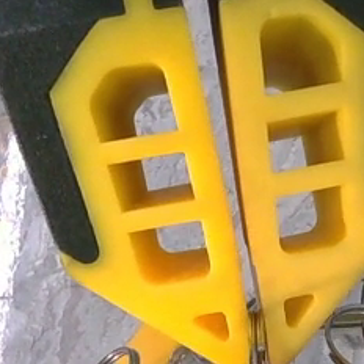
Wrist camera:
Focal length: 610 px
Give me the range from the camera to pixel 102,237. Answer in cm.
9.2 centimetres
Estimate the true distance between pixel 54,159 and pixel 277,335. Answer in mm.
45 millimetres
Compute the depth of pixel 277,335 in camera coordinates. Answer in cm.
9.9 centimetres
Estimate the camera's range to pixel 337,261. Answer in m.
0.095 metres
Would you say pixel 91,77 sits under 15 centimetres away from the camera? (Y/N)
Y
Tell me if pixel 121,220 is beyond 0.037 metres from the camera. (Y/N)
Y
